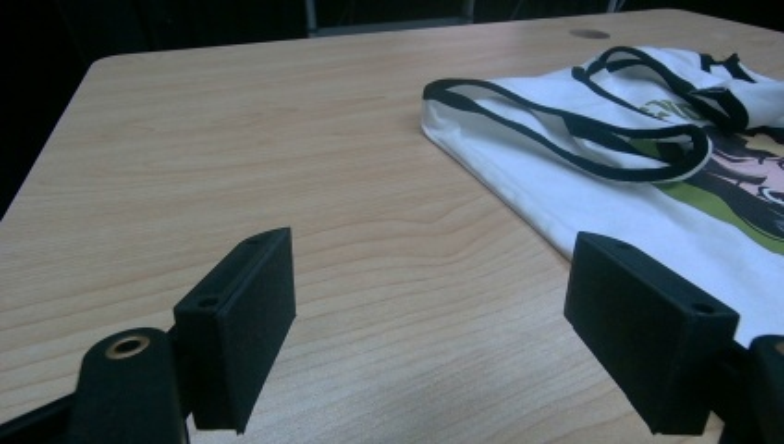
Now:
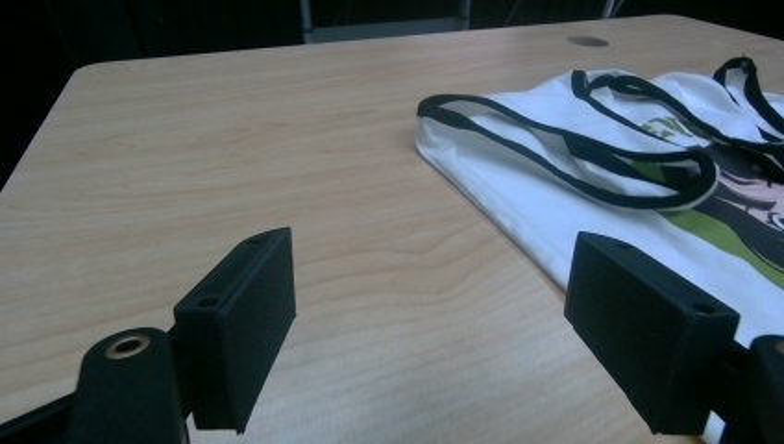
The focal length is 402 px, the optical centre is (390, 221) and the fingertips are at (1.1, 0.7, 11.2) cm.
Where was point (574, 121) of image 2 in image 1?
[574, 103]
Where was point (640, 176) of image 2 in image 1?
[636, 152]
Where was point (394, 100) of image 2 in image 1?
[400, 88]
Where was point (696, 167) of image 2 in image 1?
[689, 142]
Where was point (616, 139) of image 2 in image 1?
[614, 119]
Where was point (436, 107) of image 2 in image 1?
[442, 90]
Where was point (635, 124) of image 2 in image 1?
[633, 106]
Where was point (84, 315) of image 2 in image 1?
[114, 275]
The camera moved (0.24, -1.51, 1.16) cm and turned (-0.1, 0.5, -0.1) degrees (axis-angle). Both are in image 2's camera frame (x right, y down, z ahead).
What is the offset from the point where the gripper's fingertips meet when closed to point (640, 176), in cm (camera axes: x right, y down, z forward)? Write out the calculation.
In image 1: (636, 152)
Lens distortion: small
Without the rotation = (636, 152) rotated by (0.1, -0.5, 0.1) degrees = (631, 152)
Disparity in y = 152 - 176 = -24 px
Pixels from centre = 152 - 221 = -69 px
Depth = (focal length * move down - pixels from centre * move ahead) / disparity = (402 * (-1.51) - (-69) * 1.16) / (-24) = (-607.02 - (-80.04)) / (-24) = -526.98 / (-24) = 22.0 cm
Right of the camera = (x - centre x) * depth / focal length = (640 - 390) * 22.0 / 402 = 13.7 cm
Down from the camera = (y - centre y) * depth / focal length = (176 - 221) * 22.0 / 402 = -2.5 cm
Offset = (right, down, depth) - fingertips = (13.7, -2.5, 22.0) - (1.1, 0.7, 11.2) = (12.6, -3.2, 10.8) cm
Between the fingers? no
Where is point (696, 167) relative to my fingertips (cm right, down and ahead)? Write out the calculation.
In image 1: (689, 142)
Lens distortion: small
Without the rotation = (689, 142) rotated by (0.1, -0.5, 0.1) degrees = (684, 142)
Disparity in y = 142 - 167 = -25 px
Pixels from centre = 142 - 221 = -79 px
Depth = (focal length * move down - pixels from centre * move ahead) / disparity = (402 * (-1.51) - (-79) * 1.16) / (-25) = (-607.02 - (-91.64)) / (-25) = -515.38 / (-25) = 20.6 cm
Right of the camera: about 15.9 cm
Down from the camera: about -2.8 cm
Offset = (right, down, depth) - fingertips = (15.9, -2.8, 20.6) - (1.1, 0.7, 11.2) = (14.8, -3.5, 9.4) cm
Between the fingers? no
